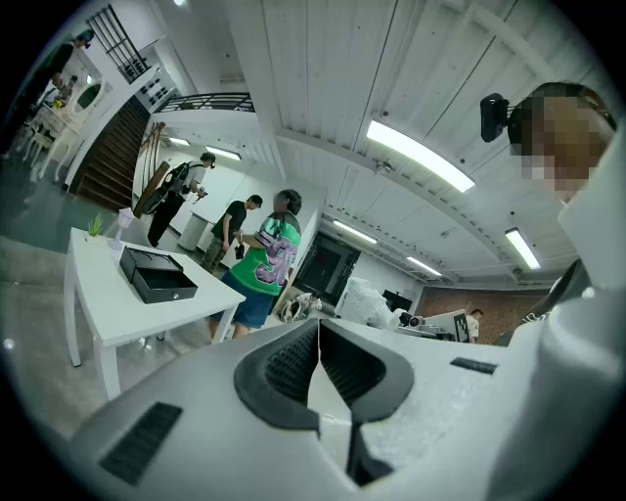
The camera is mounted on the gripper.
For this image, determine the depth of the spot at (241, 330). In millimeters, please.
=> ~1015 mm.
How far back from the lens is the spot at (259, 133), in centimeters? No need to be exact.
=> ~217 cm.
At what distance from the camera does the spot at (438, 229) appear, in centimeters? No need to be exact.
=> ~234 cm.
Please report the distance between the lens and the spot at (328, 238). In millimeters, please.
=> ~4796 mm.
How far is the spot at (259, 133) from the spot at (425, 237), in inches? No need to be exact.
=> ~156 in.
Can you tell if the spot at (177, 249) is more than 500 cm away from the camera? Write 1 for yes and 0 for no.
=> 0
